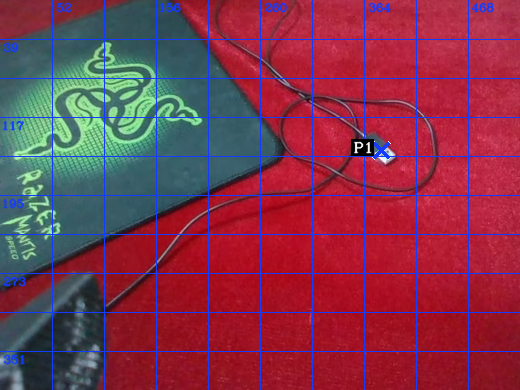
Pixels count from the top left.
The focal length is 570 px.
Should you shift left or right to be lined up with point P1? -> right
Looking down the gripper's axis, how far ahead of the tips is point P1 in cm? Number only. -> 33.0
